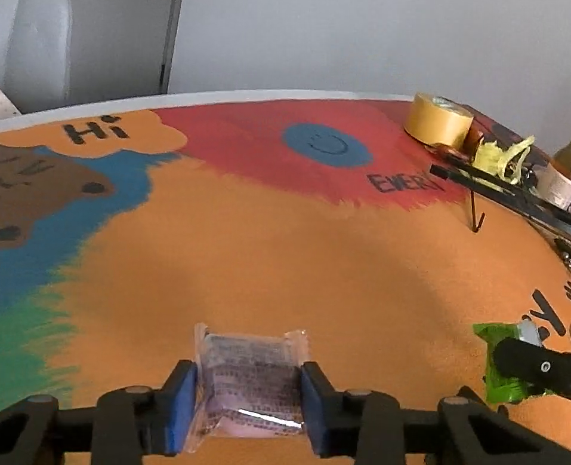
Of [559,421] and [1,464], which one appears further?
[559,421]

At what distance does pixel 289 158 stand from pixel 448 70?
689 mm

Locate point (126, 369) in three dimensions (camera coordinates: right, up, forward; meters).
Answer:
(-0.072, -0.062, 0.186)

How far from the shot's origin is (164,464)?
0.155 metres

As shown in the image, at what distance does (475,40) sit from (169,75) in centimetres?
145.5

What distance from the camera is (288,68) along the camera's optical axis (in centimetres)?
130.2

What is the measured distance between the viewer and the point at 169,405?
0.328ft

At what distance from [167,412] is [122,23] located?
190.0cm

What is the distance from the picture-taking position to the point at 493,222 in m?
0.405

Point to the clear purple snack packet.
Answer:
(251, 384)

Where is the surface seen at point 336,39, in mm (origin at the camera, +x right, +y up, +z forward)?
(144, 526, 1130)

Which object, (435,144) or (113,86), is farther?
(113,86)

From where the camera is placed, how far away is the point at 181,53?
178.1 centimetres

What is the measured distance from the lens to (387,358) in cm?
23.3

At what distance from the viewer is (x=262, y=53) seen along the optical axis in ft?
4.539

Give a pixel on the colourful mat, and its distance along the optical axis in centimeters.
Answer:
[314,273], 27.4 centimeters

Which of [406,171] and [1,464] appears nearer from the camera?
[1,464]

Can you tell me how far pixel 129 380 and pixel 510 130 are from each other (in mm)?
822

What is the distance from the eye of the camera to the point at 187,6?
1.669 metres
